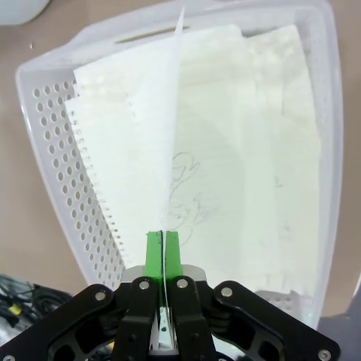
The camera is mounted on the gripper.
### Quick one: depth of point (171, 93) (cm)? Leave out the unit.
18.4

### Point (236, 307) vs point (106, 171): is the first one farther from the camera? Return a boolean.
false

### Could you estimate how far the thin white paper sheet at (165, 136) is from the camera (cm)? Leave out the unit.
20.3

### What is the depth value of point (6, 335) (cm)? Leave out the unit.
87.5

### Depth estimate for point (143, 13), please. Report lengths in cm. Leave out the unit.
13.4

### Which object, point (67, 307) or point (75, 217), has more distance to the camera?
point (75, 217)

